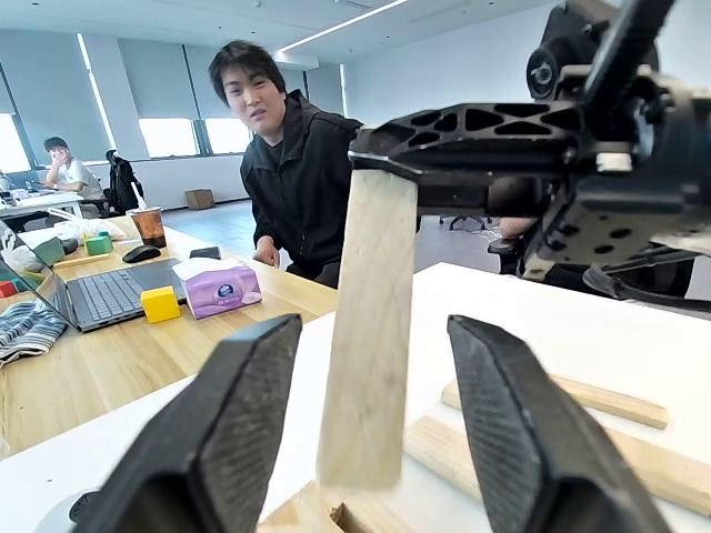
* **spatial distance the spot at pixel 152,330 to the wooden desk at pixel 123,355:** 2.8 in
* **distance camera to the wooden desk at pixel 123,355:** 19.3 in
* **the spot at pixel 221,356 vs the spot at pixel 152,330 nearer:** the spot at pixel 221,356
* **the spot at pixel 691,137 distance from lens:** 3.8 in
